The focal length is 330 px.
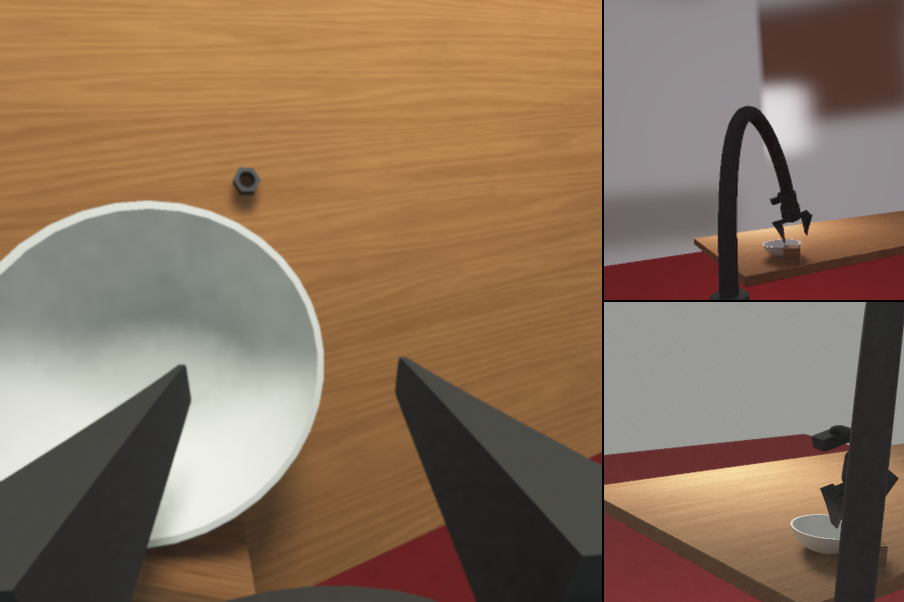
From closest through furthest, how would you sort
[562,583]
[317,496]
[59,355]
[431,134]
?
[562,583] → [59,355] → [317,496] → [431,134]

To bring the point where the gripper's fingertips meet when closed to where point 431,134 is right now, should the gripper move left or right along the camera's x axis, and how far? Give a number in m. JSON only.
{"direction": "right", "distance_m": 0.089}

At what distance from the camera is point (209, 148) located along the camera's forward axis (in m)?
0.179

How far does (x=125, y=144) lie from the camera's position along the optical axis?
0.549ft

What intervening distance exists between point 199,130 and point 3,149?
0.294ft

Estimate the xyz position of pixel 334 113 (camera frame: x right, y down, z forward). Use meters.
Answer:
(0.021, -0.114, 0.199)

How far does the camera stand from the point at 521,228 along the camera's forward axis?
0.781 feet

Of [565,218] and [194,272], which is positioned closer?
[194,272]

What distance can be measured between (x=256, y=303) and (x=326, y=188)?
8.3 cm

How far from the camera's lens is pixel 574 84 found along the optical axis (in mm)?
255

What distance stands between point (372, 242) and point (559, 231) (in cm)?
15.8

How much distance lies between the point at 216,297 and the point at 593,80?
1.107ft

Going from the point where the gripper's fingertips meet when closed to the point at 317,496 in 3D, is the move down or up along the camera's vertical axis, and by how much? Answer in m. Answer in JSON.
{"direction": "down", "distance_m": 0.083}

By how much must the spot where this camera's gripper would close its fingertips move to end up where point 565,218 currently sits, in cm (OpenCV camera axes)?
(20.4, -9.4, 11.5)

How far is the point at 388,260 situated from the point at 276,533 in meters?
0.173

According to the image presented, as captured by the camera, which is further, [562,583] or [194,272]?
[194,272]

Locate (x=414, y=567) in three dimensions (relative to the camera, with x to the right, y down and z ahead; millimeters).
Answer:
(438, 1027, 1269)

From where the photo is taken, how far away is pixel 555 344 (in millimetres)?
246

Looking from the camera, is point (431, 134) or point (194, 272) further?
point (431, 134)

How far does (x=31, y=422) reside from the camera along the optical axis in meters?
0.136

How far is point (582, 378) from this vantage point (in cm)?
25.3

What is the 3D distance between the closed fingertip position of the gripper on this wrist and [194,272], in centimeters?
7.6

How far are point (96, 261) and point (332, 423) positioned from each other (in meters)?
0.150

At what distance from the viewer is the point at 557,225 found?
0.814ft

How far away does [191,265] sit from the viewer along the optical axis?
16.4cm

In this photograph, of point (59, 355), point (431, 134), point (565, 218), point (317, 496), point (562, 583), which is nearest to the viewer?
point (562, 583)

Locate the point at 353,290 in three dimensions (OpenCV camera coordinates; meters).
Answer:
(0.032, -0.007, 0.201)
